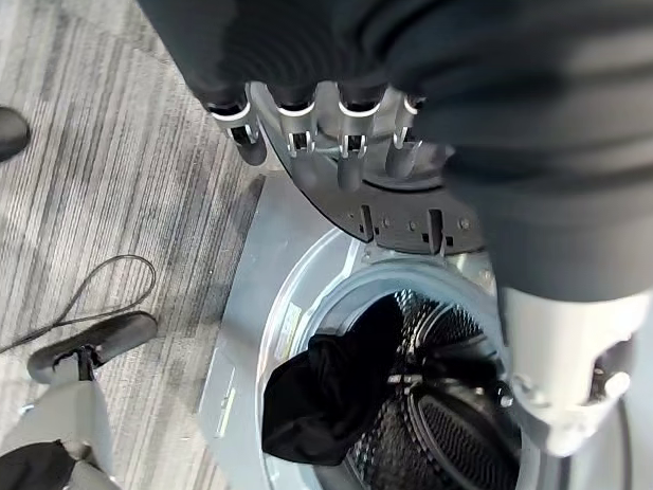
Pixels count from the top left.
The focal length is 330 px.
Q1. What distance separates pixel <300, 194> from the camera? [cm] Reply in plain English.
A1. Looks like 55.7 centimetres.

Q2. What is the depth value of pixel <262, 470>? [cm] Reply in plain English.
A2. Somewhere near 45.6 centimetres.

Q3. What distance separates pixel <437, 331> from the camera? [cm] Reply in plain English.
A3. Its depth is about 75.6 centimetres.

